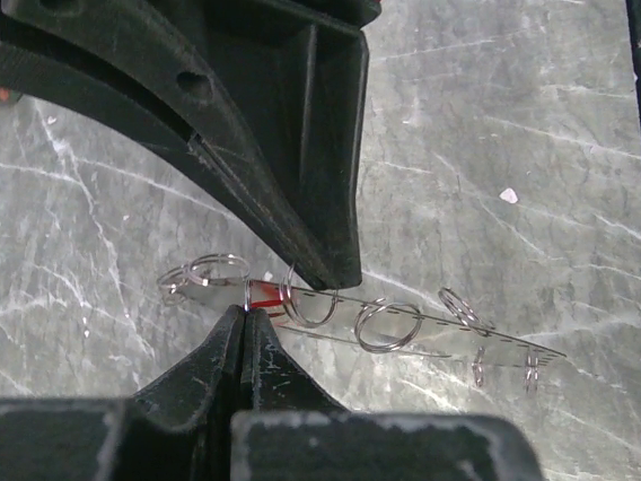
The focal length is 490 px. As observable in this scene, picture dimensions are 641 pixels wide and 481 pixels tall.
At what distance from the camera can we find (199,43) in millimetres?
114

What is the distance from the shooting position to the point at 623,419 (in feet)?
0.86

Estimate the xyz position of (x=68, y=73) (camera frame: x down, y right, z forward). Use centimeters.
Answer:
(-4.1, -6.2, 11.4)

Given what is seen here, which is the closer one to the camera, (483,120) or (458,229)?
(458,229)

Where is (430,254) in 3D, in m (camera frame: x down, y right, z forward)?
(0.009, 0.067, 0.312)

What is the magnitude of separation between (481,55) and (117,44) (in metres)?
0.30

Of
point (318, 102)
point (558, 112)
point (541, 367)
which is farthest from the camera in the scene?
point (558, 112)

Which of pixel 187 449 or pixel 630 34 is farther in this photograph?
pixel 630 34

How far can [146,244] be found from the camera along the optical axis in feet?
1.18

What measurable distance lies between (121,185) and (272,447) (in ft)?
1.28

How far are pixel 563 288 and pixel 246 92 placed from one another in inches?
9.08

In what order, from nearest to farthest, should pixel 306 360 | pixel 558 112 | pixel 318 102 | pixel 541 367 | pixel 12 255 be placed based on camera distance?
1. pixel 318 102
2. pixel 541 367
3. pixel 306 360
4. pixel 558 112
5. pixel 12 255

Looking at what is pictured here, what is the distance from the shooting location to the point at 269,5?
128 millimetres

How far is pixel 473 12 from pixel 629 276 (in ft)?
0.68

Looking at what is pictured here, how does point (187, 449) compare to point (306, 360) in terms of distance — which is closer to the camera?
point (187, 449)

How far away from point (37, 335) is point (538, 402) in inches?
13.59

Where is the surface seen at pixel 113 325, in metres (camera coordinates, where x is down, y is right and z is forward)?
(0.063, -0.152, 0.342)

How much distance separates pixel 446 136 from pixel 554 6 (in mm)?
117

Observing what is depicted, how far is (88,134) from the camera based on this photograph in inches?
16.09

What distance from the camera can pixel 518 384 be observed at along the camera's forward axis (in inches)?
10.93

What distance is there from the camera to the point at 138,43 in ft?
0.34

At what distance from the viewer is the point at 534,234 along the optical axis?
0.30 metres

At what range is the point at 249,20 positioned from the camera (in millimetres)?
131
